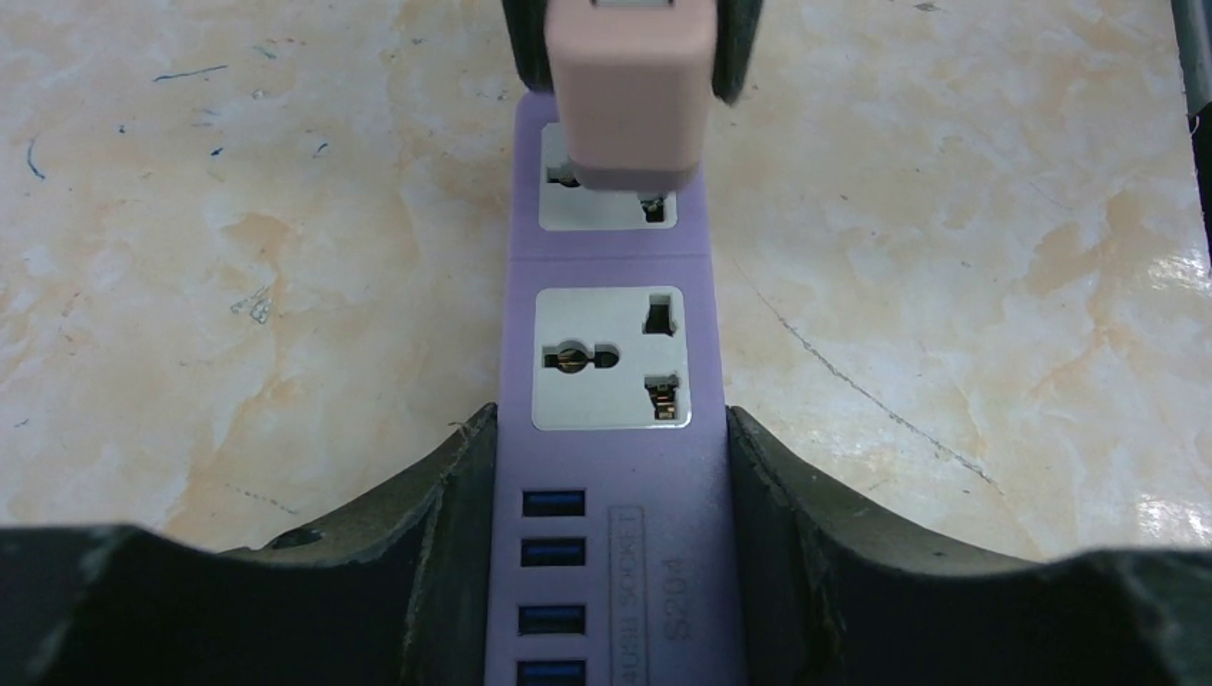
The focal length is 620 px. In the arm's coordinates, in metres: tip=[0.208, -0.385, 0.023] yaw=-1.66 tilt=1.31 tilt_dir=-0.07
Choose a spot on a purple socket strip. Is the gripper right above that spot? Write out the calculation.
Purple socket strip: pixel (616, 620)
Where the gripper would land: (616, 423)
Gap right in the picture ≈ 0.001 m
Gap up in the picture ≈ -0.044 m
Picture right, in the arm's axes = (cos(yaw), sin(yaw)) = (cos(-1.66), sin(-1.66)) = (-0.089, -0.996)
Picture up, in the arm's axes = (-sin(yaw), cos(yaw)) = (0.996, -0.089)
Move = gap right × picture right + gap up × picture up = 0.001 × (-0.089, -0.996) + (-0.044) × (0.996, -0.089) = (-0.044, 0.003) m
New position = tip + move = (0.208, -0.385) + (-0.044, 0.003) = (0.164, -0.382) m
Length of the move = √((-0.044)² + 0.003²) = 0.044 m
Lined up (within 0.02 m)? 0.044 ≥ 0.02, so no
